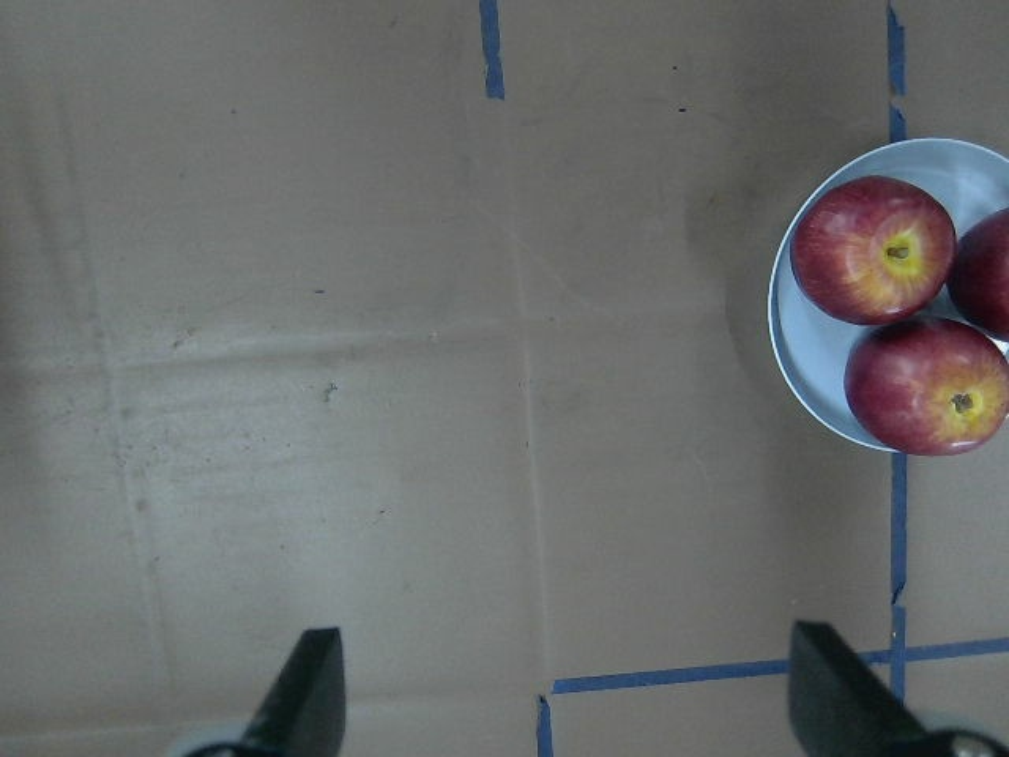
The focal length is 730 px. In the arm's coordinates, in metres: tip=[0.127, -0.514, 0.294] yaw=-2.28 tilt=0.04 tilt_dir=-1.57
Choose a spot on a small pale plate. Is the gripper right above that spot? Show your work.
Small pale plate: pixel (962, 174)
Going straight down, the gripper lands at: (518, 436)
Error right in the picture ~ 0.262 m
Error up in the picture ~ 0.151 m
Picture right, in the arm's axes = (cos(yaw), sin(yaw)) = (cos(-2.28), sin(-2.28)) = (-0.651, -0.759)
Picture up, in the arm's axes = (-sin(yaw), cos(yaw)) = (0.759, -0.651)
Move = error right * picture right + error up * picture up = 0.262 * (-0.651, -0.759) + 0.151 * (0.759, -0.651) = (-0.056, -0.297) m
New position = tip + move = (0.127, -0.514) + (-0.056, -0.297) = (0.071, -0.811) m
Distance to move = sqrt((-0.056)**2 + (-0.297)**2) = 0.302 m
Lined up (within 0.02 m)? 0.302 >= 0.02, so no
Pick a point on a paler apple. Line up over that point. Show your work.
Paler apple: pixel (874, 245)
Going straight down, the gripper lands at: (518, 436)
Error right in the picture ~ 0.178 m
Error up in the picture ~ 0.106 m
Picture right, in the arm's axes = (cos(yaw), sin(yaw)) = (cos(-2.28), sin(-2.28)) = (-0.651, -0.759)
Picture up, in the arm's axes = (-sin(yaw), cos(yaw)) = (0.759, -0.651)
Move = error right * picture right + error up * picture up = 0.178 * (-0.651, -0.759) + 0.106 * (0.759, -0.651) = (-0.035, -0.204) m
New position = tip + move = (0.127, -0.514) + (-0.035, -0.204) = (0.092, -0.718) m
Distance to move = sqrt((-0.035)**2 + (-0.204)**2) = 0.207 m
Lined up before the move (within 0.02 m)? 0.207 >= 0.02, so no
